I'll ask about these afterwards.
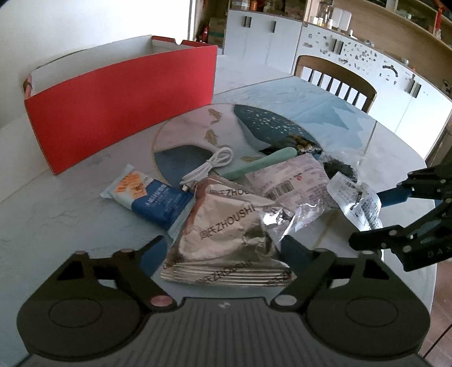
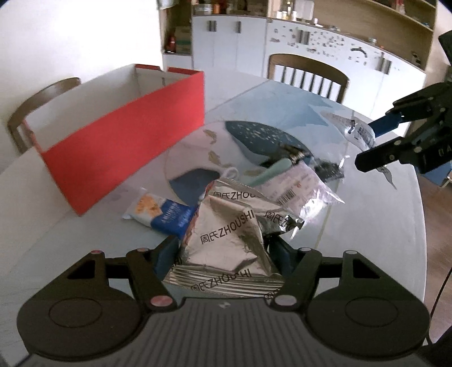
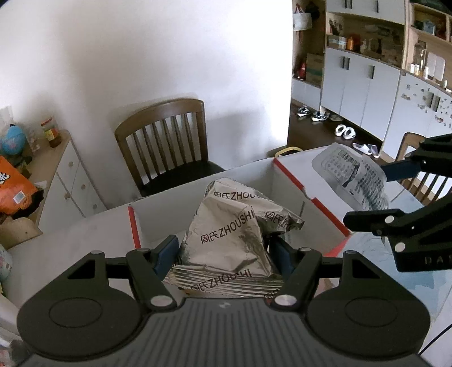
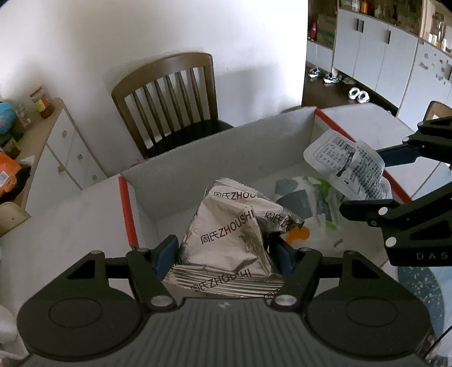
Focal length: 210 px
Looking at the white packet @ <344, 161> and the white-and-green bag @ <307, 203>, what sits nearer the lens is the white packet.
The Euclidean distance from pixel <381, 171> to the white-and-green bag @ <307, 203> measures 4.2 in.
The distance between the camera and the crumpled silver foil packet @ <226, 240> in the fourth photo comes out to 5.3 in.
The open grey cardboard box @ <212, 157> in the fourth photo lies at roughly 10.3 in from the camera.
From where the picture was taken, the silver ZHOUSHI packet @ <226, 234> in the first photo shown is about 5.9 in away.
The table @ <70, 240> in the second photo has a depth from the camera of 8.3 in.
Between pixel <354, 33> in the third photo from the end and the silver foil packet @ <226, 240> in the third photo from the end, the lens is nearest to the silver foil packet @ <226, 240> in the third photo from the end.
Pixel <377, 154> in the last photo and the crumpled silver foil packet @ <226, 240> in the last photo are 6.1 in apart.
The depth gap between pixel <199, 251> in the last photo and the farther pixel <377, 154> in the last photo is 0.8 in.
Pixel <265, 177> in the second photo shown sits 10.5 in from the camera.
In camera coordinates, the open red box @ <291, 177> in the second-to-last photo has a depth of 14.1 in.
